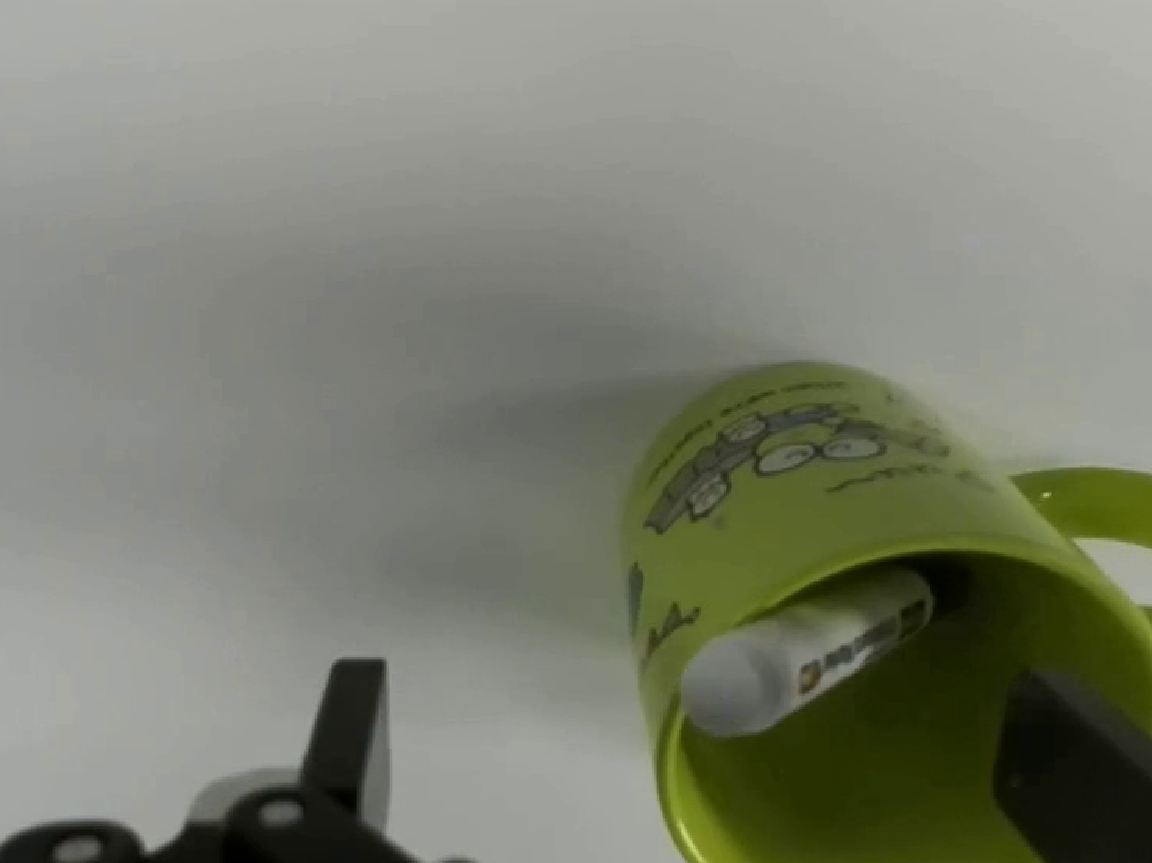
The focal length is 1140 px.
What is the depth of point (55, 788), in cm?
32.1
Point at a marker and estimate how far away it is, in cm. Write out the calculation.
Pixel: (810, 649)
Edge pixels: (786, 606), (825, 691)
Apparent size = sqrt((825 - 786)^2 + (691 - 606)^2) = 94 px
Real size ≈ 1.5 cm
Depth = focal length * real size / apparent size = 1140 * 1.5 / 94 = 18.2 cm
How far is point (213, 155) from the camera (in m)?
0.243
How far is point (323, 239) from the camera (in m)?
0.250
